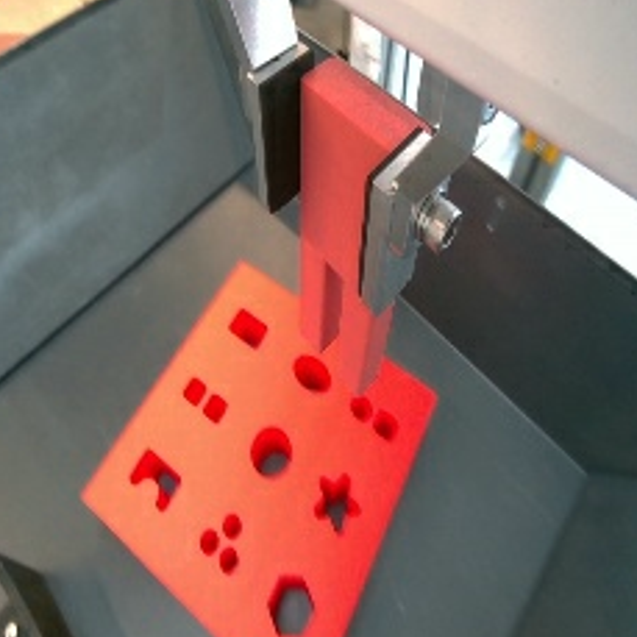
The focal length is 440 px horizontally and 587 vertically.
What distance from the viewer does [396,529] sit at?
405 mm

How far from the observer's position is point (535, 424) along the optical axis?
44.8 centimetres

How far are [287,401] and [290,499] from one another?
0.068 m

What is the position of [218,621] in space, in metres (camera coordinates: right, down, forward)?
(-0.076, 0.174, 0.328)

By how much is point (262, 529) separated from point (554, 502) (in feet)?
0.914

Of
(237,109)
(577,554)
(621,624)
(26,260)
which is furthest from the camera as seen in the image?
(237,109)

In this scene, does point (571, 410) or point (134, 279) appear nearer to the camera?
point (571, 410)

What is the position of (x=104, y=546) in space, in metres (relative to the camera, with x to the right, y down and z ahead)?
(-0.199, 0.159, 0.396)

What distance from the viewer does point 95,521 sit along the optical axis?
405 millimetres

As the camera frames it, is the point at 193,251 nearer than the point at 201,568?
No

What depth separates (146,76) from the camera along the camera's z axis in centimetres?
52.9

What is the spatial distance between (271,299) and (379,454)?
16.2cm

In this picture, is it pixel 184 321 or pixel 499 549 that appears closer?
pixel 499 549

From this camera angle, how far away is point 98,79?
19.77 inches

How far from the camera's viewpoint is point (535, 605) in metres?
0.376

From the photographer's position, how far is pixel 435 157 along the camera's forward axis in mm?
108

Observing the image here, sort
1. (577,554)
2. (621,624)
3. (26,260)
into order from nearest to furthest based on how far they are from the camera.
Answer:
1. (621,624)
2. (577,554)
3. (26,260)

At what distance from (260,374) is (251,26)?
31.3 centimetres

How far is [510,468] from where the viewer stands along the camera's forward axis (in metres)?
0.430

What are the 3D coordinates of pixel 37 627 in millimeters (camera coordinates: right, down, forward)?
(-212, 175, 321)

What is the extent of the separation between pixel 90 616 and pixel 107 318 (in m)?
0.237

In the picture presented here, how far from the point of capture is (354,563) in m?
0.346

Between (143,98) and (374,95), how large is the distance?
0.491 metres
